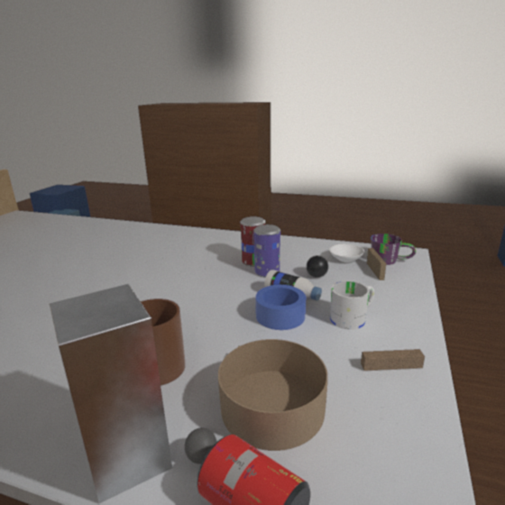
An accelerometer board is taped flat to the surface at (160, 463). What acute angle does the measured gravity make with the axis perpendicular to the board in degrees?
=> about 90 deg
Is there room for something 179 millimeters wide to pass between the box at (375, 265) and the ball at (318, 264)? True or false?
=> false
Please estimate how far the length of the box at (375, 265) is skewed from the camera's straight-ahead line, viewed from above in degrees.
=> about 2 deg
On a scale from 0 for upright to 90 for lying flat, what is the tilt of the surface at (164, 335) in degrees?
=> about 0 deg
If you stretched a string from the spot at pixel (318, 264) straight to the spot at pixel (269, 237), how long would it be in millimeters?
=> about 138 millimeters
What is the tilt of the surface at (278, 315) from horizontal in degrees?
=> about 90 deg
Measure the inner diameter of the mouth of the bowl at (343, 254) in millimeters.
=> about 88 millimeters
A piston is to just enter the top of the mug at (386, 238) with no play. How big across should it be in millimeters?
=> about 76 millimeters
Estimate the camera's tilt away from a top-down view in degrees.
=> about 67 deg
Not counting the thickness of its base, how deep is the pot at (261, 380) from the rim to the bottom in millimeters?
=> about 63 millimeters
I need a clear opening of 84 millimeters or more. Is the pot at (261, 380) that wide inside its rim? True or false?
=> true
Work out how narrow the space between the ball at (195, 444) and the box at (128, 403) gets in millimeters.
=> about 18 millimeters
